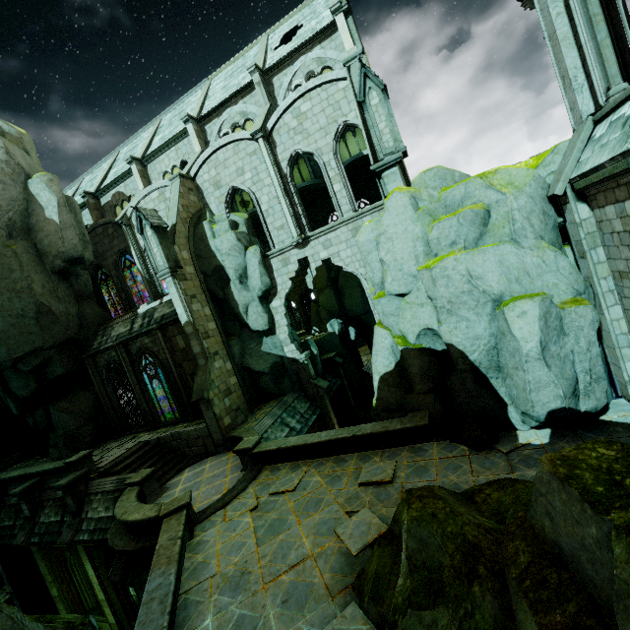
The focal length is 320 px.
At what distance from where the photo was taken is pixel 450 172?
10820mm

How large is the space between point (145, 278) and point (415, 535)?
2281 cm

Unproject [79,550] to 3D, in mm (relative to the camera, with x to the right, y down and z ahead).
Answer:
(-10940, 10940, 14617)

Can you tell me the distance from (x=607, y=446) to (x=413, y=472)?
661cm

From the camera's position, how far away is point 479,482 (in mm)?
7965

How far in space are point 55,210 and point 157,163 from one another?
8.44 m

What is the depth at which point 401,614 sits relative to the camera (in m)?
4.23

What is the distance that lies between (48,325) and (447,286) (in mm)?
21882

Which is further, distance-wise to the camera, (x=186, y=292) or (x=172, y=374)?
(x=172, y=374)

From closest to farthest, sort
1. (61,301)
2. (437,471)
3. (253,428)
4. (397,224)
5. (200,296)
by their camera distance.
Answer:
1. (437,471)
2. (397,224)
3. (253,428)
4. (200,296)
5. (61,301)

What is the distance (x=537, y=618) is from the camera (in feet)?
10.4

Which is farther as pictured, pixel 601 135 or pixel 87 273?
pixel 87 273

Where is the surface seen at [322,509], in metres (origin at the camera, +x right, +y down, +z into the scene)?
(0.21, 5.58, 9.04)

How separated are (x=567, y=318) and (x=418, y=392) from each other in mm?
5024

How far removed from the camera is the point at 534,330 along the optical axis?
764cm

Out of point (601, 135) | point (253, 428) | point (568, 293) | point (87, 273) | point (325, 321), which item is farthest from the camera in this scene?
point (325, 321)

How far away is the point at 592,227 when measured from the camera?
8055 millimetres

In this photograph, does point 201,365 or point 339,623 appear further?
point 201,365

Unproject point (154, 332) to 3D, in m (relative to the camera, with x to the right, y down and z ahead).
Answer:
(-9.10, 0.97, 17.81)

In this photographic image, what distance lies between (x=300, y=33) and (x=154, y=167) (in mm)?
14217

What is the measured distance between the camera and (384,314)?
11797 mm

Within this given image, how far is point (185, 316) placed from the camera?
16.2m

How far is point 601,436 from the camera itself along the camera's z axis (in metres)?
7.98
